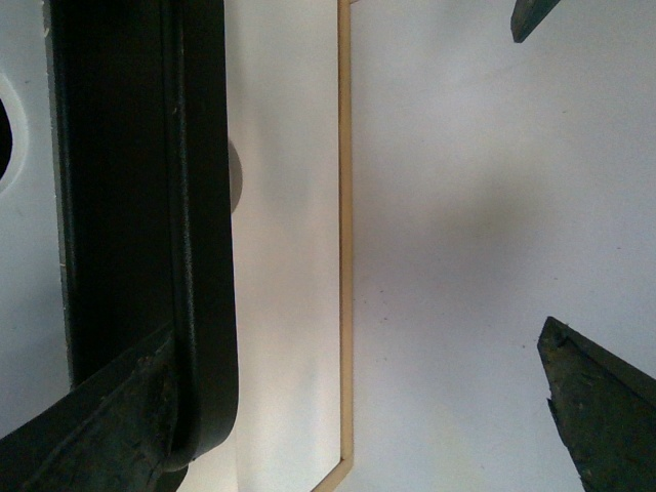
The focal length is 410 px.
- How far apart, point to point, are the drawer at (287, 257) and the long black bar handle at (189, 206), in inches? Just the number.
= 4.4
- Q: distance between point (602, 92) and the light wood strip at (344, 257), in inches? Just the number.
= 5.8
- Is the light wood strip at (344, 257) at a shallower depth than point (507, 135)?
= no
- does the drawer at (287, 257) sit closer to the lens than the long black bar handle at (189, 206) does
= no
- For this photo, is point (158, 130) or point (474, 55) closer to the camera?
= point (158, 130)
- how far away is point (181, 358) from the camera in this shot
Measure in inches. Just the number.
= 3.4
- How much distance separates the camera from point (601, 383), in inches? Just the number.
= 3.1
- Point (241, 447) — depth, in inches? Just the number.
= 6.4
